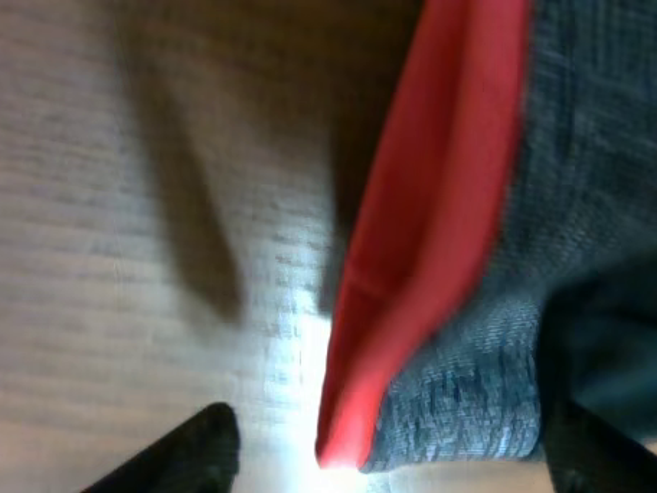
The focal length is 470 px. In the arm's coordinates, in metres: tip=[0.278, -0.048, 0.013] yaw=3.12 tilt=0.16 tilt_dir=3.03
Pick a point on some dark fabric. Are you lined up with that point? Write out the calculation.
Dark fabric: pixel (636, 108)
Spot straight below the gripper: (382, 386)
Offset right in the picture: about 0.055 m
Offset up in the picture: about 0.058 m
Picture right, in the arm's axes = (cos(yaw), sin(yaw)) = (cos(3.12), sin(3.12)) = (-1.000, 0.022)
Picture up, in the arm's axes = (-sin(yaw), cos(yaw)) = (-0.022, -1.000)
Move = offset right * picture right + offset up * picture up = 0.055 * (-1.000, 0.022) + 0.058 * (-0.022, -1.000) = (-0.056, -0.057) m
New position = tip + move = (0.278, -0.048) + (-0.056, -0.057) = (0.222, -0.105) m
Distance to move = sqrt((-0.056)^2 + (-0.057)^2) = 0.080 m
Lined up (within 0.02 m)? 0.080 >= 0.02, so no
